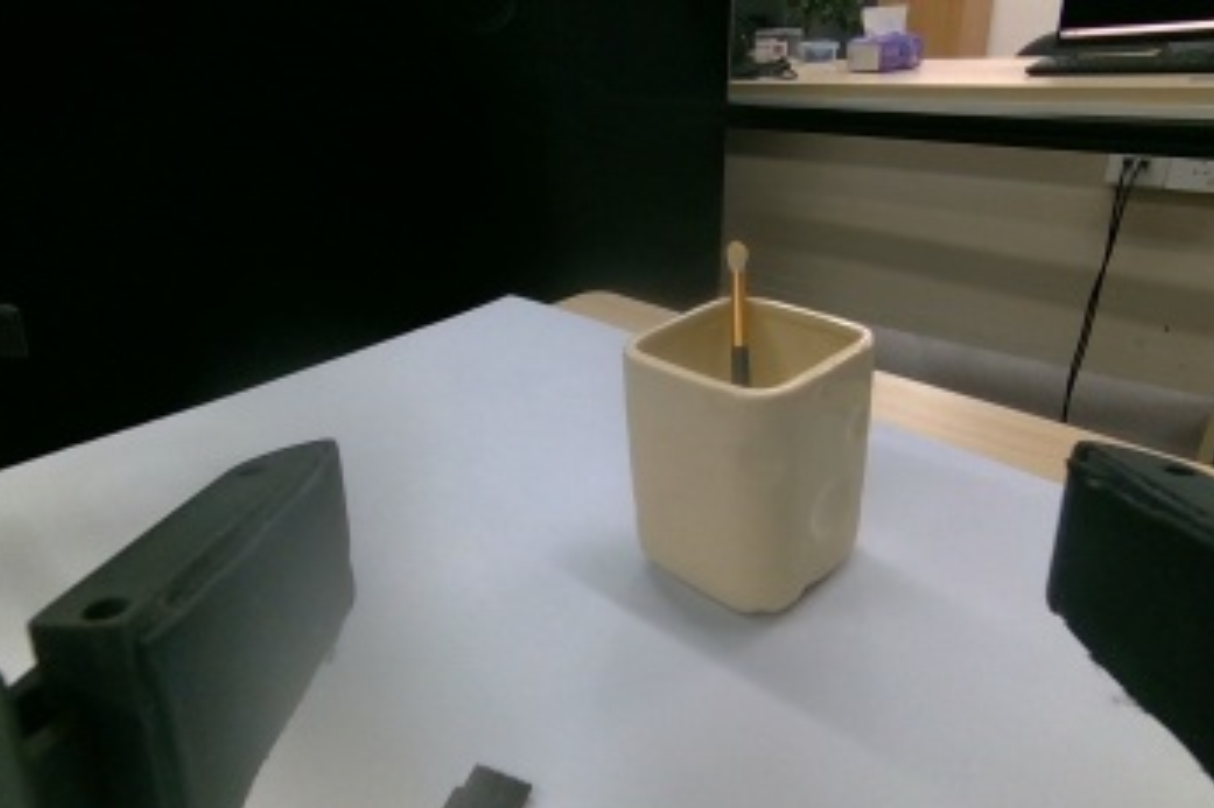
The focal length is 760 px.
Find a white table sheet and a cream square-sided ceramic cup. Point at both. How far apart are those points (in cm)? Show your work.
White table sheet: pixel (470, 508), depth ≈ 41.2 cm
Cream square-sided ceramic cup: pixel (750, 459), depth ≈ 28.0 cm
Offset across the image ≈ 13.5 cm
Depth offset = 41.2 - 28.0 = 13.2 cm
Total distance = sqrt(offset across the image^2 + depth offset^2) = sqrt(13.5^2 + 13.2^2) = 18.9 cm
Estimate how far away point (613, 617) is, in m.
0.33
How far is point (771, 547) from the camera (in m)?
0.30
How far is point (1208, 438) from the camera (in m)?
1.33
